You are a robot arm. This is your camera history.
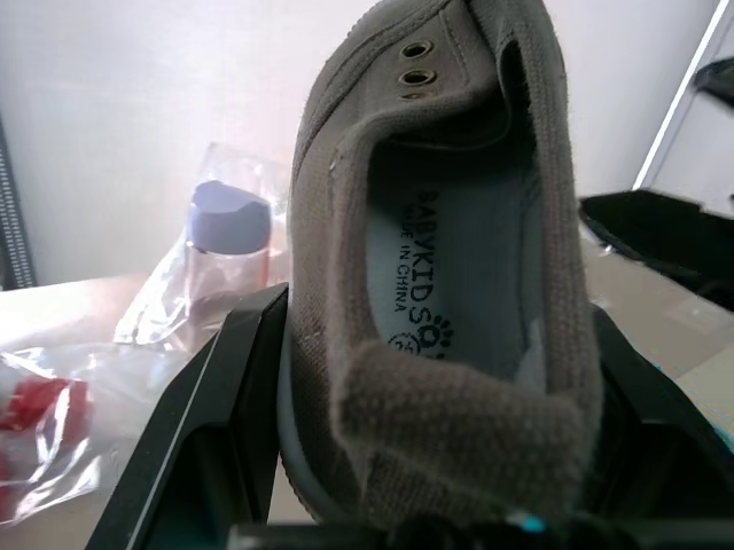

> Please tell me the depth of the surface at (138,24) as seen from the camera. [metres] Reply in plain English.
0.431m.
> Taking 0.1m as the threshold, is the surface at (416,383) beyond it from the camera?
No
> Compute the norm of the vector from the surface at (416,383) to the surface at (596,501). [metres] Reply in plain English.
I get 0.036m.
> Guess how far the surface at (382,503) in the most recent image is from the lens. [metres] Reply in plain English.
I'd estimate 0.065m.
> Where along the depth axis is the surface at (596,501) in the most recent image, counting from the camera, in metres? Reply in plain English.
0.069m.
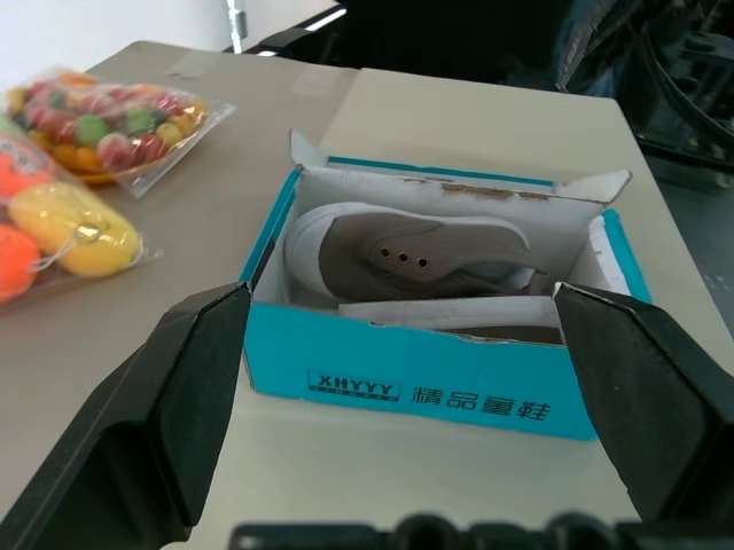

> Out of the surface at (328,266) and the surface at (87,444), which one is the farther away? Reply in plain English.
The more distant is the surface at (328,266).
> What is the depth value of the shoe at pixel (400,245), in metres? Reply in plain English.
Close to 0.261m.
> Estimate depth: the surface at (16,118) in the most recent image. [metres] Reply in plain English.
0.389m, roughly.
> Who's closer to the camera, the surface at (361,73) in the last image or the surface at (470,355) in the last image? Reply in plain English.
The surface at (470,355) in the last image sits closer.
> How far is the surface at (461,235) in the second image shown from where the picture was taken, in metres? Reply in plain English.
About 0.263m from the camera.
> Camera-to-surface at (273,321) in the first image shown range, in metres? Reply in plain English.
It's 0.085m away.
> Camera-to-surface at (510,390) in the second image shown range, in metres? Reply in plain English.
Roughly 0.222m.
